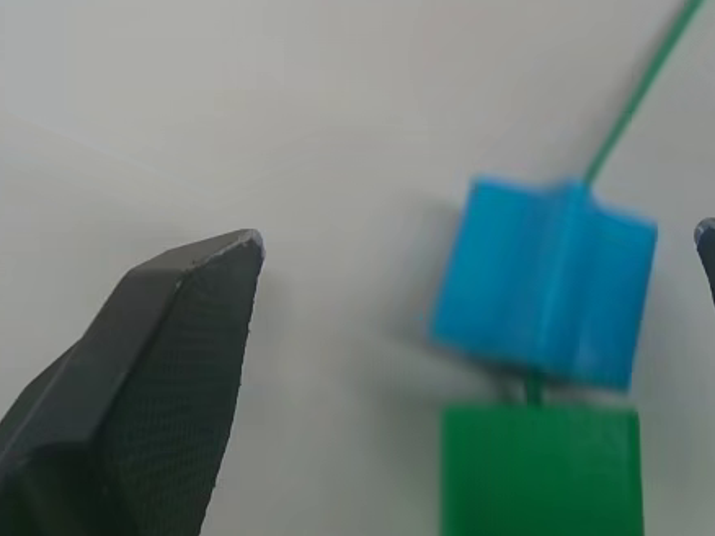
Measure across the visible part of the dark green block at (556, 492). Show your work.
True size: about 2.6 cm
Opposite edges: (441, 492), (642, 492)
Apparent size = 642 - 441 = 201 px
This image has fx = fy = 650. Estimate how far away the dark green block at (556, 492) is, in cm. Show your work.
Depth = focal length * true size / apparent size = 650 * 2.6 / 201 = 8.4 cm
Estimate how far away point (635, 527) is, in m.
0.081
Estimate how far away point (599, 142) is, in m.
0.121
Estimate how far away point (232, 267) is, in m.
0.088
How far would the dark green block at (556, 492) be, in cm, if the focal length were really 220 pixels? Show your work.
Depth = focal length * true size / apparent size = 220 * 2.6 / 201 = 2.8 cm
